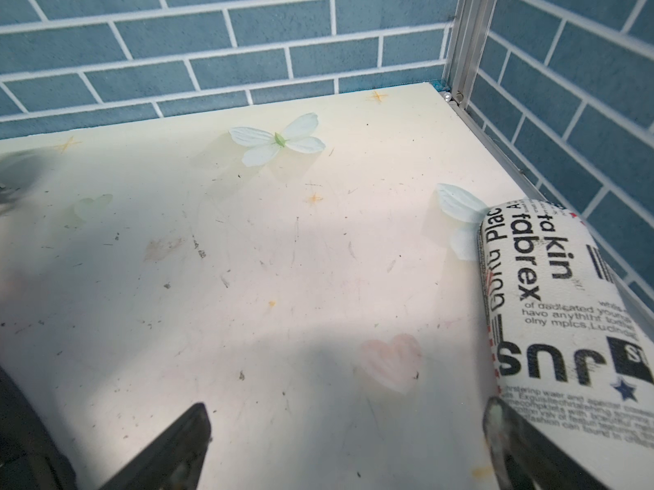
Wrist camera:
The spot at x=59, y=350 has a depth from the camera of 18 cm.
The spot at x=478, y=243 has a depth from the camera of 21 cm.
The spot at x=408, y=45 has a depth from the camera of 36 cm.
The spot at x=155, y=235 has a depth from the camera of 24 cm.
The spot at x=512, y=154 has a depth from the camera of 35 cm.
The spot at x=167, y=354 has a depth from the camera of 18 cm.
